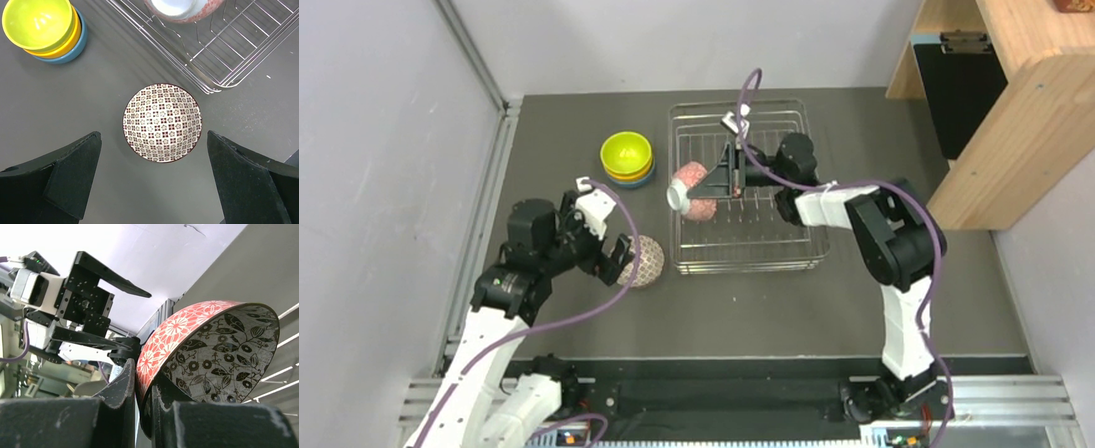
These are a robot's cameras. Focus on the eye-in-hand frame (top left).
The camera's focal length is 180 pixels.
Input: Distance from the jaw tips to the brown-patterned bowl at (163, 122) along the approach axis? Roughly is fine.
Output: Estimated 8 cm.
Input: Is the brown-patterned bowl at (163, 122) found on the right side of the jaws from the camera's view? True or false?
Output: True
